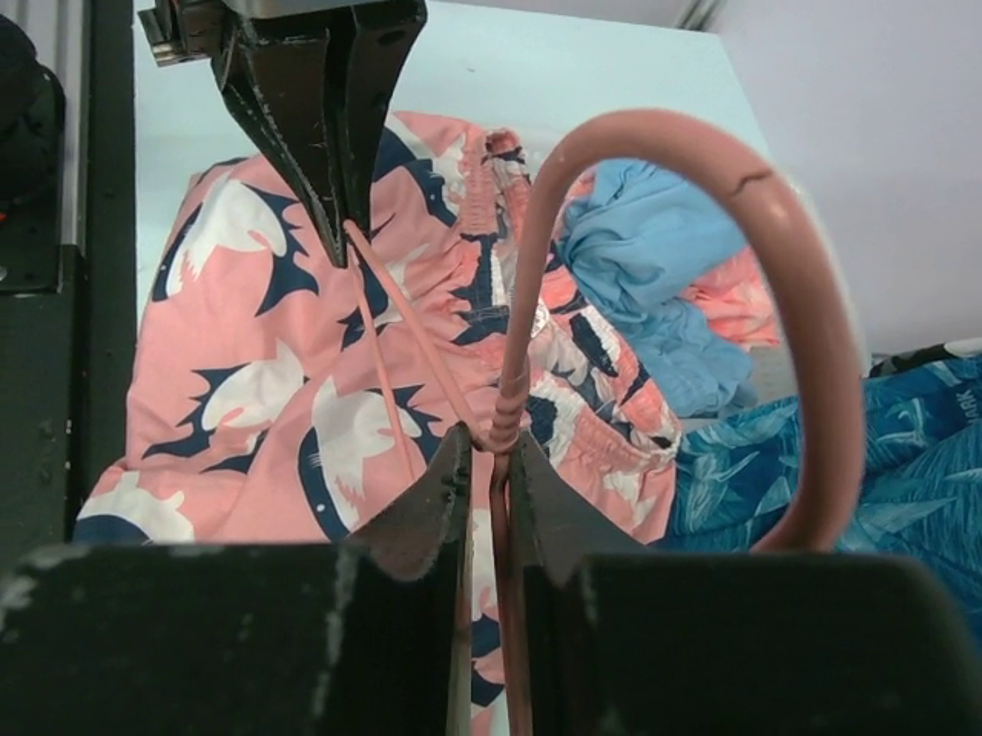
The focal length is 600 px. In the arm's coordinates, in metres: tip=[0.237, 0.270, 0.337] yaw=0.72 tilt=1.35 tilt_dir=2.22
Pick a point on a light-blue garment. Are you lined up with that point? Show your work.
Light-blue garment: at (639, 238)
Going straight down, the gripper lands at: (492, 439)
Error right in the image ~ 0.164 m
Error up in the image ~ 0.231 m
Image right, in the arm's axes = (cos(yaw), sin(yaw)) = (cos(0.72), sin(0.72)) = (0.752, 0.659)
Image up, in the arm's axes = (-sin(yaw), cos(yaw)) = (-0.659, 0.752)
Move = error right * image right + error up * image up = 0.164 * (0.752, 0.659) + 0.231 * (-0.659, 0.752) = (-0.029, 0.282) m
Target = tip + move = (0.237, 0.270) + (-0.029, 0.282) = (0.208, 0.552) m
Distance to move = sqrt((-0.029)**2 + 0.282**2) = 0.283 m
Lined up (within 0.02 m)? 0.283 >= 0.02, so no
